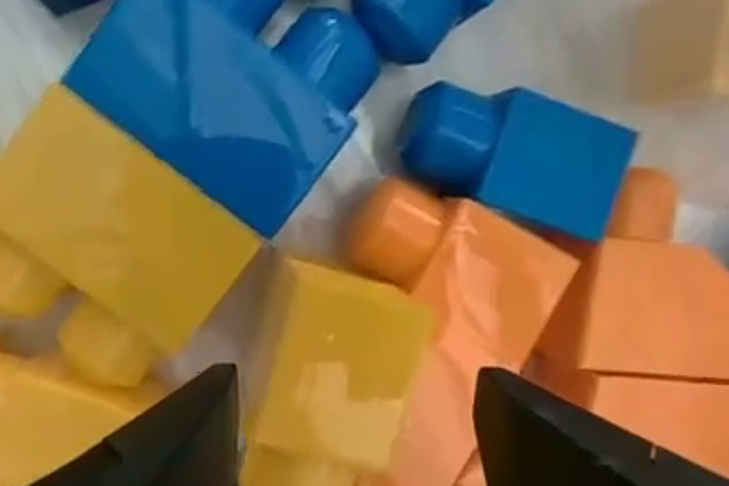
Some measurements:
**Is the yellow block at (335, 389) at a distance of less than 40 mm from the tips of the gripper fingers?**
Yep

